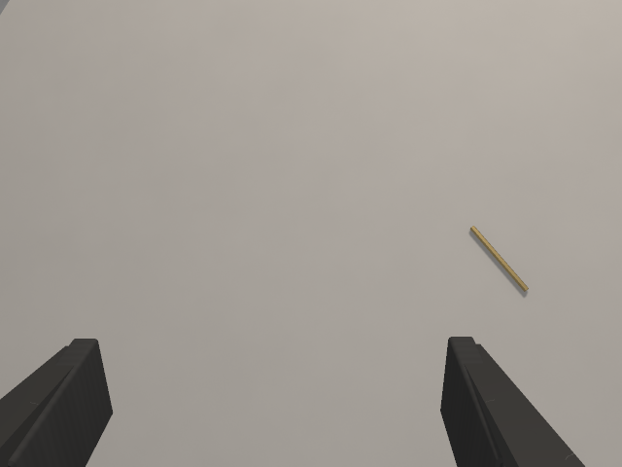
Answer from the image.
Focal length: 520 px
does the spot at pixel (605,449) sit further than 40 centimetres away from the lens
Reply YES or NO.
NO
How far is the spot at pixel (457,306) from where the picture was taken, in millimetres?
around 279 millimetres
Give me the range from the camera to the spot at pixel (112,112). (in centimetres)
around 34.6 centimetres
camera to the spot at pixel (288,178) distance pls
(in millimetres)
around 315 millimetres
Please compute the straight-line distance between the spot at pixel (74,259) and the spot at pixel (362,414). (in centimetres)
around 19.5 centimetres
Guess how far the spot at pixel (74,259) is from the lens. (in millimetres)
around 318 millimetres
